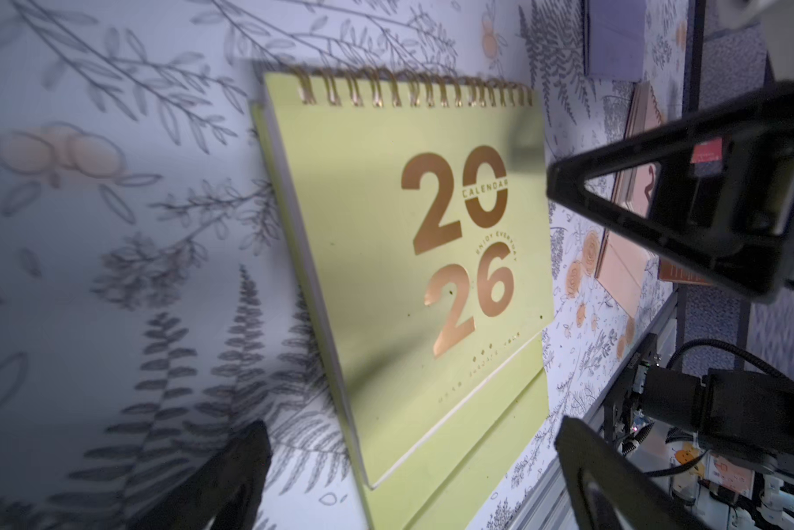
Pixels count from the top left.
To line the gripper up with the yellow-green calendar @ x=409, y=166 in its own frame, it must move 7 centimeters up.
The axial distance from the jaws to the yellow-green calendar @ x=409, y=166 is 5 centimeters.
